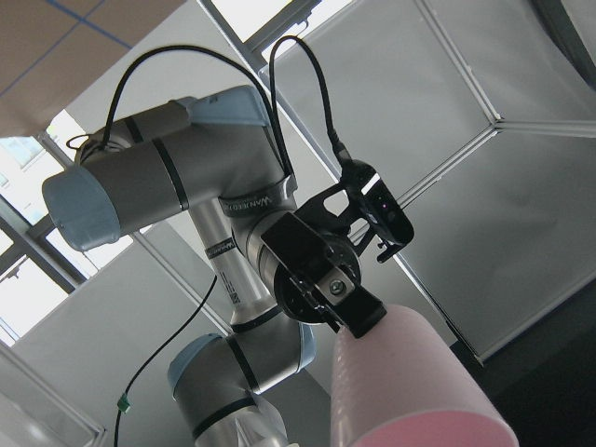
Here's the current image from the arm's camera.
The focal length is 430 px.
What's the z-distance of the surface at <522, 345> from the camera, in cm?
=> It's 286 centimetres away.
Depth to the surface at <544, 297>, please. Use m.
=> Roughly 2.96 metres from the viewpoint.
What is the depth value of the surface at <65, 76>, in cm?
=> It's roughly 109 centimetres from the lens.
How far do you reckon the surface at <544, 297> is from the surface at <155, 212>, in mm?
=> That's roughly 3163 millimetres.
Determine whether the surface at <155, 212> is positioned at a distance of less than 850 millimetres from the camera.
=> Yes
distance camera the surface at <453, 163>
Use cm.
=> I'd say 146 centimetres.
